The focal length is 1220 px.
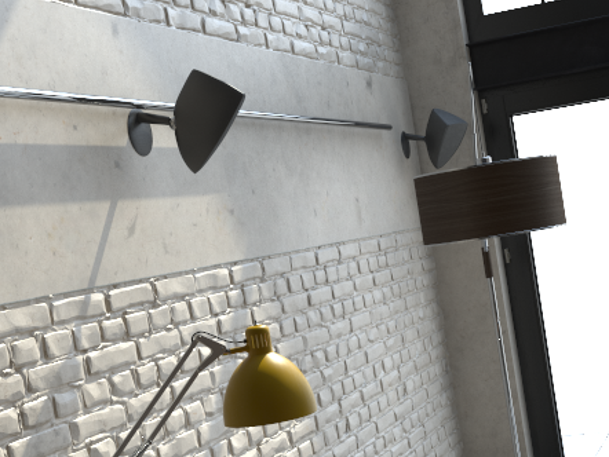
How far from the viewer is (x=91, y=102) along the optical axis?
335 cm

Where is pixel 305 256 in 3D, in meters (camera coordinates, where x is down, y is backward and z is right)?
(0.11, -4.76, 0.00)

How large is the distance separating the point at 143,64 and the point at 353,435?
6.35 feet

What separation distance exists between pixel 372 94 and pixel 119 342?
279cm

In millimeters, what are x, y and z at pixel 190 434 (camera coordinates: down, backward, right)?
(622, -3684, -341)

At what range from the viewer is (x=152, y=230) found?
366 cm

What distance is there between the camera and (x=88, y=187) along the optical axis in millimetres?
3364

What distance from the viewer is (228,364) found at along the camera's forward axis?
4.00 metres

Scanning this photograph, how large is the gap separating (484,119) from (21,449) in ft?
13.4

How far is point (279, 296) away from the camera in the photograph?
4.48 meters

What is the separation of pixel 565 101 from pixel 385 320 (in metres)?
1.65

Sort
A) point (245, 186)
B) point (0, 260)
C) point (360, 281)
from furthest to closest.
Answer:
point (360, 281) > point (245, 186) > point (0, 260)

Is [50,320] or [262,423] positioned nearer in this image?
[262,423]

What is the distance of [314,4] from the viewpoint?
17.4 feet

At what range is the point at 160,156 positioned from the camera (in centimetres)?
378

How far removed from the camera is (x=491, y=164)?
4.39 metres

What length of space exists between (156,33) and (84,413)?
1295 millimetres

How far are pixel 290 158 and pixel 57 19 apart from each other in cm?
157

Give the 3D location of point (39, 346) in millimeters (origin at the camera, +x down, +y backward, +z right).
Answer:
(292, -3052, -654)

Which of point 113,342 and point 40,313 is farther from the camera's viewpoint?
point 113,342

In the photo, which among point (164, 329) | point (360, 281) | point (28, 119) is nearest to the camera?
point (28, 119)

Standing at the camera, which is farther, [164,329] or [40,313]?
[164,329]

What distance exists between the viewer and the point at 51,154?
322 centimetres
